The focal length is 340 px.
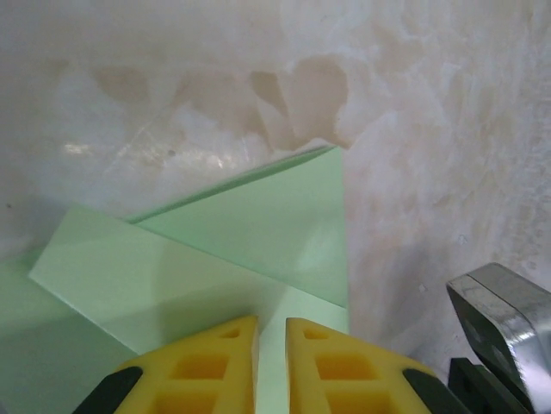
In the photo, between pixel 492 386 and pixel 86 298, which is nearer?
pixel 86 298

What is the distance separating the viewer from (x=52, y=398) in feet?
0.220

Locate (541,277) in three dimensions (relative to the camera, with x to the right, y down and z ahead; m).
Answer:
(0.356, 0.088, 0.438)

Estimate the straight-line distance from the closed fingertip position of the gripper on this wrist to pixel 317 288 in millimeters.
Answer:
29

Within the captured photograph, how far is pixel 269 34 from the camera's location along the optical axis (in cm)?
8.6

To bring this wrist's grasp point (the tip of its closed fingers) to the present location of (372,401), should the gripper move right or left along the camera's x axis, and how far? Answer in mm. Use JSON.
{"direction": "right", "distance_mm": 17}

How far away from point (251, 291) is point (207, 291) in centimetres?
1.5

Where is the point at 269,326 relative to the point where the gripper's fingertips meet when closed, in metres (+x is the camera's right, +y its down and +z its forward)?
(-0.001, 0.001, 0.010)

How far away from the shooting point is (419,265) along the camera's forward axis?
0.565 feet

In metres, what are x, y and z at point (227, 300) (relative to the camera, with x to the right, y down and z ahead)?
(-0.011, 0.024, 0.092)

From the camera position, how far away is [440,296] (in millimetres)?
200

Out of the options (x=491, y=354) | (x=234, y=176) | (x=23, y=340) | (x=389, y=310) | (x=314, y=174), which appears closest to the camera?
(x=23, y=340)

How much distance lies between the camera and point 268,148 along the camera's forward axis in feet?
0.304

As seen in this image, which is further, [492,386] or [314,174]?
[492,386]

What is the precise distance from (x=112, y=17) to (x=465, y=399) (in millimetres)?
209

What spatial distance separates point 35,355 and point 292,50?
0.301 feet

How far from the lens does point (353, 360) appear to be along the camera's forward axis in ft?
0.234

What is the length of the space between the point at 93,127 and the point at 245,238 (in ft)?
0.151

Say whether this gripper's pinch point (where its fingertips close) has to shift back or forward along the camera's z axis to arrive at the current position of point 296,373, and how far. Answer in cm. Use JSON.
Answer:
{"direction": "back", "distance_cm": 3.0}

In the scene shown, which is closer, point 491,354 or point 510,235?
point 491,354

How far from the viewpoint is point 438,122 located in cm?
15.8

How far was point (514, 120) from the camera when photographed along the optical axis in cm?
23.6

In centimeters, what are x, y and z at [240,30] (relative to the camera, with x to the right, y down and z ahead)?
(-0.7, -4.3, 8.0)

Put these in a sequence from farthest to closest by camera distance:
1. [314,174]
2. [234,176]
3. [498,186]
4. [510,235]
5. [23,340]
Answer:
[510,235]
[498,186]
[314,174]
[234,176]
[23,340]

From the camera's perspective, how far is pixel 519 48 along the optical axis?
0.216 m

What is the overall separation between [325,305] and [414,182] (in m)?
0.072
